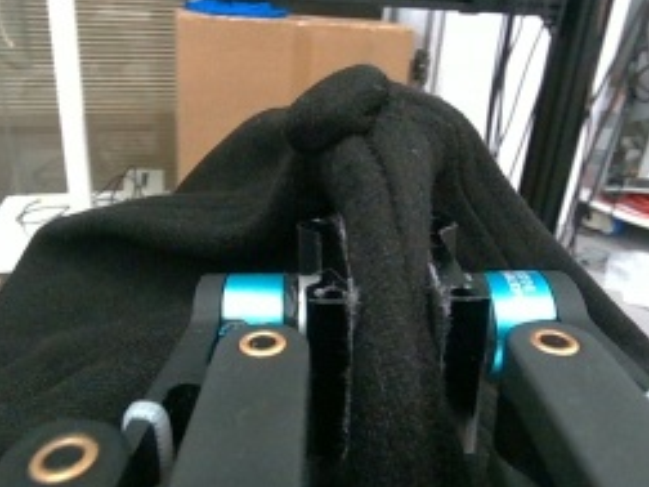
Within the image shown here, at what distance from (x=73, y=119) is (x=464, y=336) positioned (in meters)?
2.140

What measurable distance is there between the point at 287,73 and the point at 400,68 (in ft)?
1.259

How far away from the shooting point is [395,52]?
180.7cm

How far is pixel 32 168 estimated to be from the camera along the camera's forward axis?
2.311 metres

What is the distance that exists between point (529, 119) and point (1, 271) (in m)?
1.688

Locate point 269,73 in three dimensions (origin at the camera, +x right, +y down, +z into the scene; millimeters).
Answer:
(-172, -530, 1720)

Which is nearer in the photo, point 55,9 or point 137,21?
point 55,9

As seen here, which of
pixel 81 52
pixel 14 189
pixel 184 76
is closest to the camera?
pixel 184 76

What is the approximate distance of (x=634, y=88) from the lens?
275.3 centimetres

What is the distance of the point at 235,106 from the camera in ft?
5.718

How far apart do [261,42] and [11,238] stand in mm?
1197

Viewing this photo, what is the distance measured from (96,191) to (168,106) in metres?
0.479

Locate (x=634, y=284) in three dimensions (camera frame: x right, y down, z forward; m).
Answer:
(1.235, 0.162, 2.250)

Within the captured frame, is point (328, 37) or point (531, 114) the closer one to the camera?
point (531, 114)

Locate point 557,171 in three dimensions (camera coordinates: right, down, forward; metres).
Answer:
(0.533, -0.166, 1.285)

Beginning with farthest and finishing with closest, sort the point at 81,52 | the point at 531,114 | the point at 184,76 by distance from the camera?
1. the point at 81,52
2. the point at 184,76
3. the point at 531,114

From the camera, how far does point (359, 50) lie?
1766mm

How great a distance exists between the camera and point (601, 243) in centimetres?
258.6

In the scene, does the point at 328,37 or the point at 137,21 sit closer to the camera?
the point at 328,37

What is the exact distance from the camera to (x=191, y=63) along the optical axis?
1.655 metres

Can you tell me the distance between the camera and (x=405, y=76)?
6.114 feet

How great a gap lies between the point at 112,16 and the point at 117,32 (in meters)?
0.058

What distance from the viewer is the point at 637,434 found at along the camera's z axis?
0.057 metres
